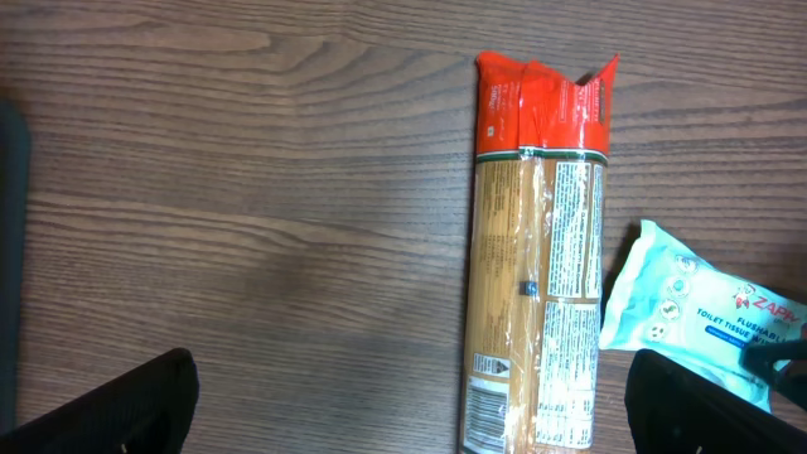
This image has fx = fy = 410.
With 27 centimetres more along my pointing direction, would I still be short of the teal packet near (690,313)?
no

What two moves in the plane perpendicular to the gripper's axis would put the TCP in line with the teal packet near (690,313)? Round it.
18 centimetres right, then 9 centimetres down

